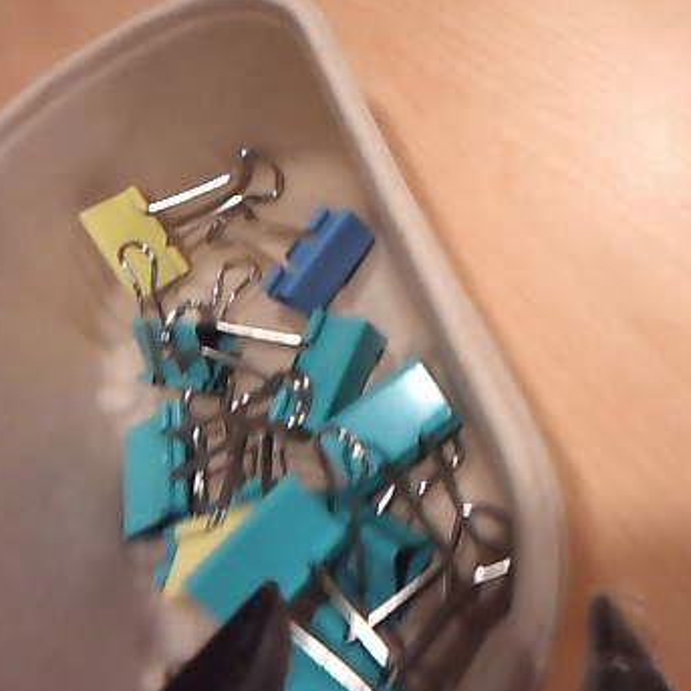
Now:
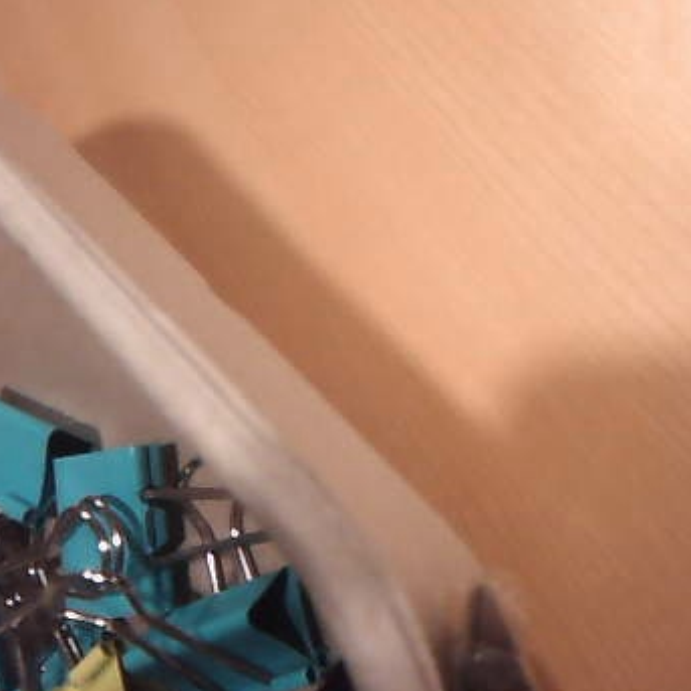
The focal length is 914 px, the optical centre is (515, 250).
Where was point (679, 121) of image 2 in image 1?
[511, 234]
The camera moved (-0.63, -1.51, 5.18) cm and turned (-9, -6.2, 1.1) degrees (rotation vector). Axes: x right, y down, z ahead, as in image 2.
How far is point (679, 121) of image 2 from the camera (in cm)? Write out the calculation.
Match in image 1: (511, 234)
Lens distortion: small
Without the rotation = (511, 234) rotated by (9, 6.2, -1.1) degrees = (609, 87)
Disparity in x = 609 - 679 = -70 px
Pixels from centre = 609 - 515 = 94 px
Depth = (focal length × move right - pixels from centre × move ahead) / disparity = (914 × (-0.63) - 94 × 5.18) / (-70) = (-575.82 - 486.92) / (-70) = -1062.74 / (-70) = 15.2 cm
